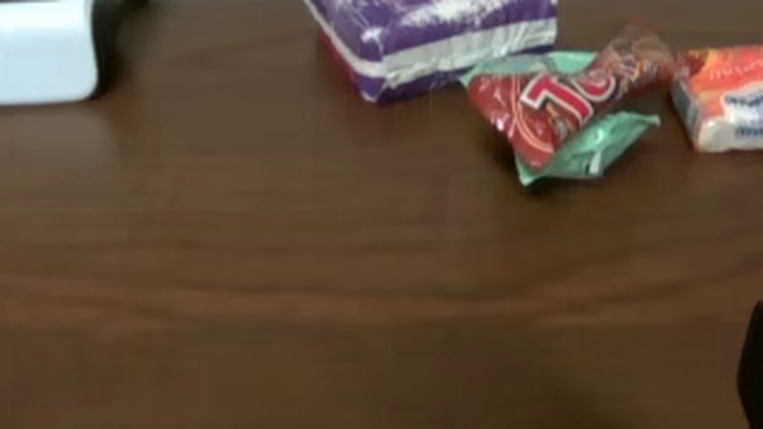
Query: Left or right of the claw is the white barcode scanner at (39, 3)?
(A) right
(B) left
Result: B
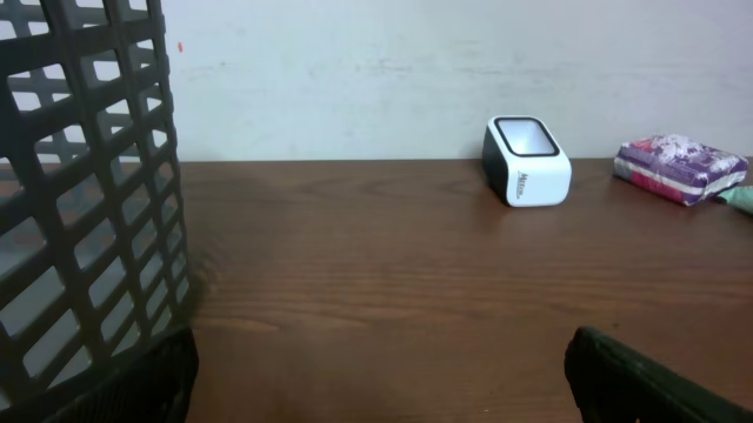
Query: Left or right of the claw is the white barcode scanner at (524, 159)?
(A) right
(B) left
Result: A
